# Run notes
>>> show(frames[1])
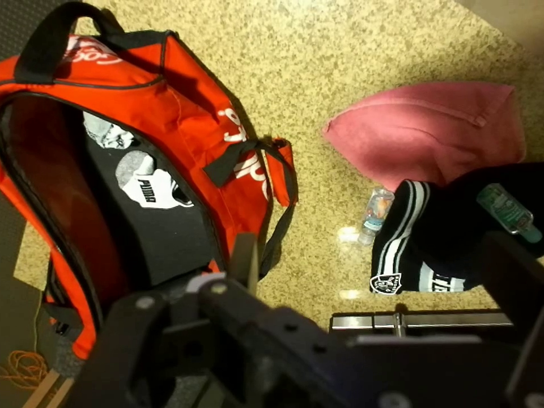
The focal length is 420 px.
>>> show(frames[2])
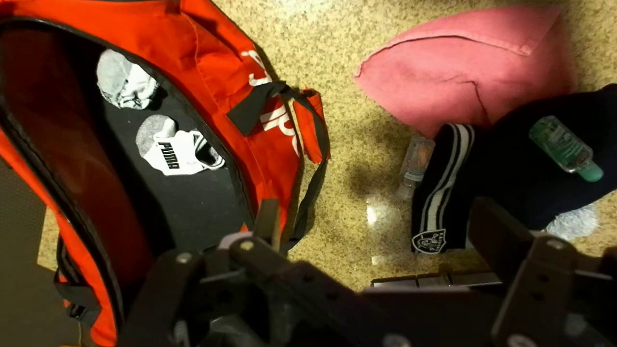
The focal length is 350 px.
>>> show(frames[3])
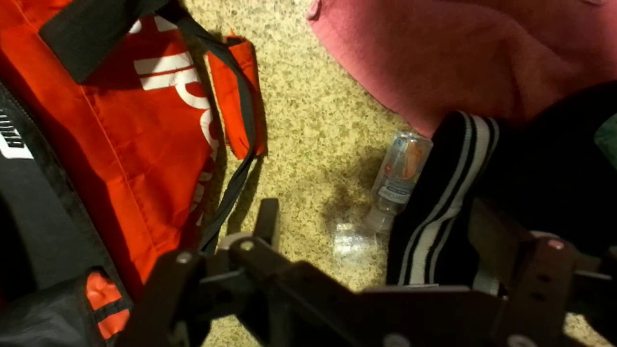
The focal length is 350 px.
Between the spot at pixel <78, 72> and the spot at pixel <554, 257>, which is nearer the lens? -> spot at pixel <554, 257>
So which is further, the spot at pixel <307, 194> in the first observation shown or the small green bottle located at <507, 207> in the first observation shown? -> spot at pixel <307, 194> in the first observation shown
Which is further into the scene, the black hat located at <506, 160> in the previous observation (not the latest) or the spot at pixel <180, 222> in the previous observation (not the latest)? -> spot at pixel <180, 222> in the previous observation (not the latest)
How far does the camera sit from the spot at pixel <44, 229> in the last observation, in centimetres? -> 40.5
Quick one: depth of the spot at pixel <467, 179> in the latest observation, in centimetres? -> 29.6
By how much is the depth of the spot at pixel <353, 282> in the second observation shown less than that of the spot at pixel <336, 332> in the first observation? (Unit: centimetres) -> 10.6
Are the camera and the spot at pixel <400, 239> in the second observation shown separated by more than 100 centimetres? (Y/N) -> N
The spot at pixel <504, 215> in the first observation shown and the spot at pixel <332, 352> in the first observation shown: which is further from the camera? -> spot at pixel <504, 215> in the first observation shown
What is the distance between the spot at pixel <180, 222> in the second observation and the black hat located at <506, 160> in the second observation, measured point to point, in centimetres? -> 52.4
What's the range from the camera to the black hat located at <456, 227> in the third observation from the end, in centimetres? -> 60.8
